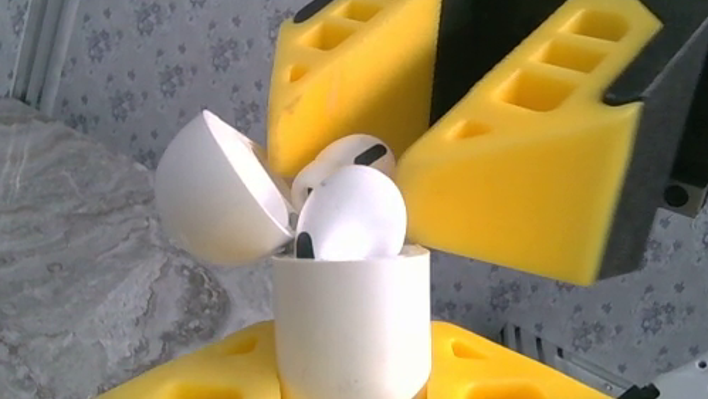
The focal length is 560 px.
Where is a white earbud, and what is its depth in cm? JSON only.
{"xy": [352, 219], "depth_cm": 7.2}
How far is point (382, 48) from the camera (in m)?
0.127
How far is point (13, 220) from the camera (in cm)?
52.3
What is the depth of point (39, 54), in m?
0.765
